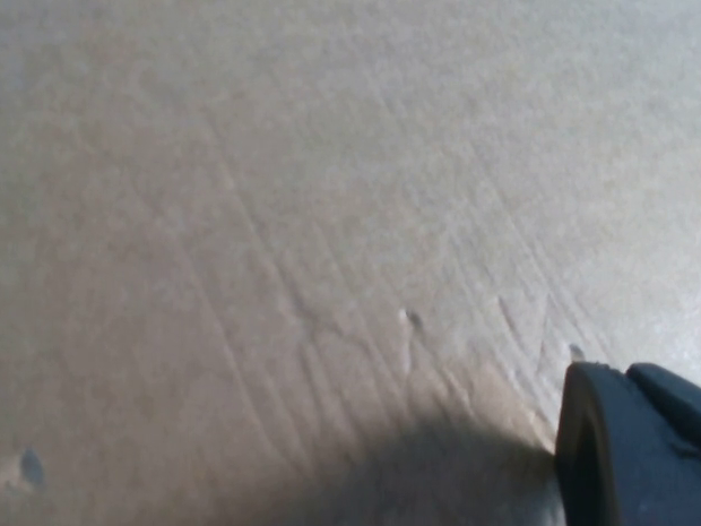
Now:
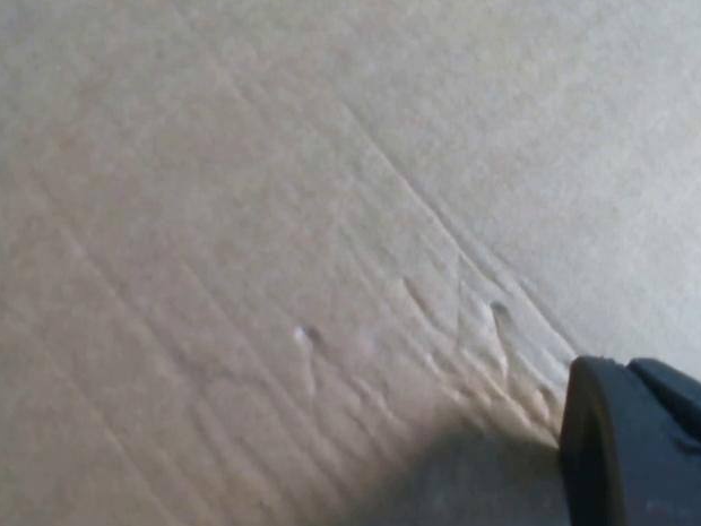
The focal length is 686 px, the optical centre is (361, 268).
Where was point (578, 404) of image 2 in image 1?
on the gripper
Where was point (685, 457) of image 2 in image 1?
on the gripper
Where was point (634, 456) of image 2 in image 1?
on the gripper
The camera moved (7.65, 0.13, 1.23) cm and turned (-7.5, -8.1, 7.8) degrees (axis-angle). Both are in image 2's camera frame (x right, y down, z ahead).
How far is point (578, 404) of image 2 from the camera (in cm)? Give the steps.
Match in image 1: it moves with the camera, so can't triangulate
Depth ≈ 10.8 cm
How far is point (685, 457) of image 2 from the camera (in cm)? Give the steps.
Match in image 1: it moves with the camera, so can't triangulate
Depth ≈ 8.7 cm
